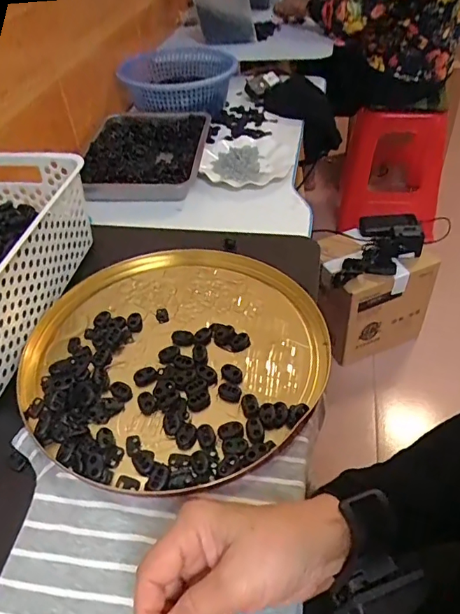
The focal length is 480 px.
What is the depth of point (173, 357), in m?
0.466
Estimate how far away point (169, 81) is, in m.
1.105
